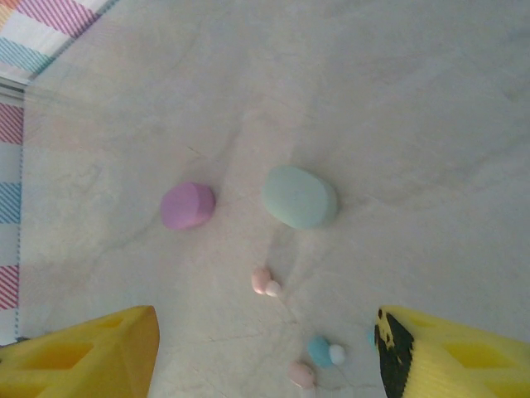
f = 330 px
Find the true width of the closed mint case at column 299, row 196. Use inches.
~1.6 in

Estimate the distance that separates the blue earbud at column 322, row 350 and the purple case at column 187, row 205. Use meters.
~0.169 m

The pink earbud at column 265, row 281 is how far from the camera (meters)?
~0.268 m

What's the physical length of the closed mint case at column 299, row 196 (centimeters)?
~5.9 cm

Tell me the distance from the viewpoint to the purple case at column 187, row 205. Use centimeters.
~30.5 cm

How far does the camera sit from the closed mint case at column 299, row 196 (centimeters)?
~23.2 cm

